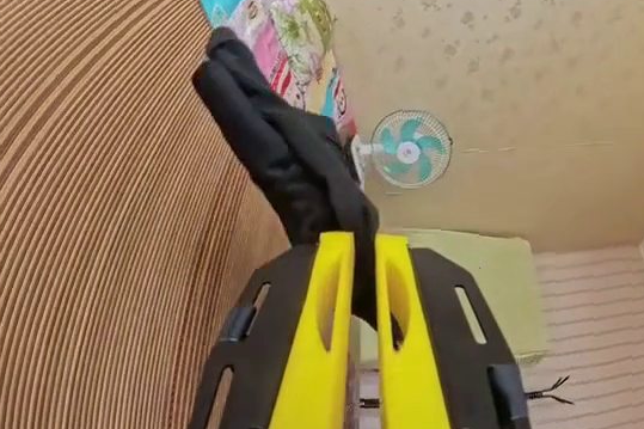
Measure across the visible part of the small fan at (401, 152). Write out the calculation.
Actual size: about 35.2 cm
Edge pixels: (401, 111), (401, 187)
Size in pixels = 187 - 111 = 76 px
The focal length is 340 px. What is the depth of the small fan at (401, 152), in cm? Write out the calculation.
Distance from the camera = focal length * actual size / size in pixels = 340 * 35.2 / 76 = 157.5 cm
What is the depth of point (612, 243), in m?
2.734
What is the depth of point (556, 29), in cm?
120.7
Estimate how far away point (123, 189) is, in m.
0.367
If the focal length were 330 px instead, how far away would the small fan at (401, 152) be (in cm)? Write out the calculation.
Distance from the camera = focal length * actual size / size in pixels = 330 * 35.2 / 76 = 152.8 cm
